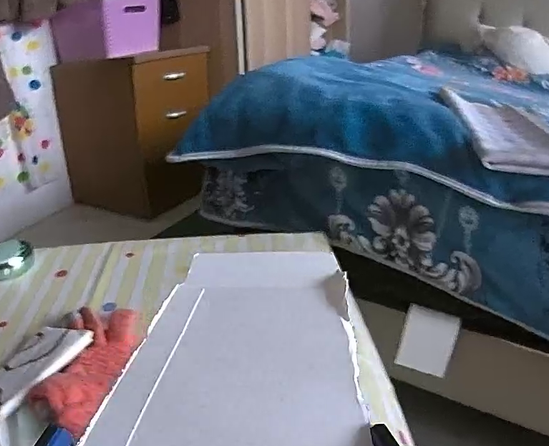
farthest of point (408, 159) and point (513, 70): Point (513, 70)
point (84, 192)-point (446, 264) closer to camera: Point (446, 264)
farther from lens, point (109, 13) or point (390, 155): Point (109, 13)
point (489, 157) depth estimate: 17.0 in
